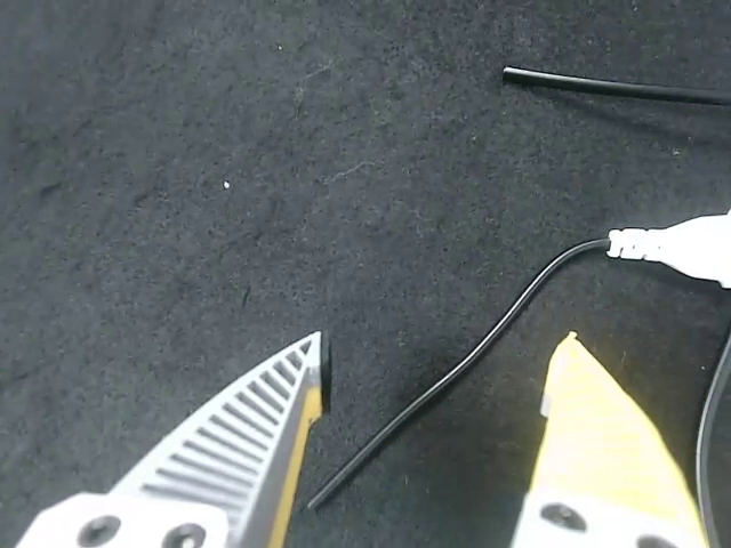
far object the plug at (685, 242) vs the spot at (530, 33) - The spot at (530, 33).
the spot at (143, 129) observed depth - 18.7 cm.
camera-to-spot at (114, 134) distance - 18.7 cm.
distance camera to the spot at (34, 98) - 19.0 cm.
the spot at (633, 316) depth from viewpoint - 17.1 cm.
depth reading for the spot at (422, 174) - 18.1 cm.
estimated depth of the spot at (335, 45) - 19.1 cm.
